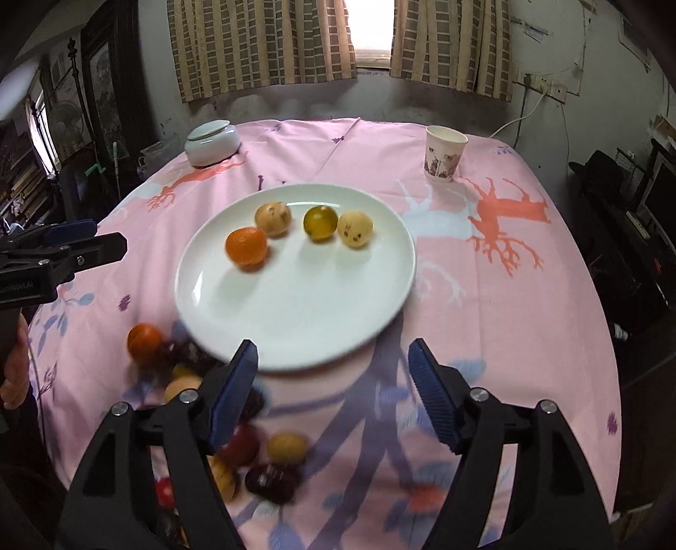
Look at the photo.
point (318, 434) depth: 17.5 cm
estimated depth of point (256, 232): 26.7 cm
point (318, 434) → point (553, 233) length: 40.2 cm
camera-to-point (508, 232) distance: 29.2 cm
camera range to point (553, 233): 28.2 cm
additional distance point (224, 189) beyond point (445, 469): 28.5 cm
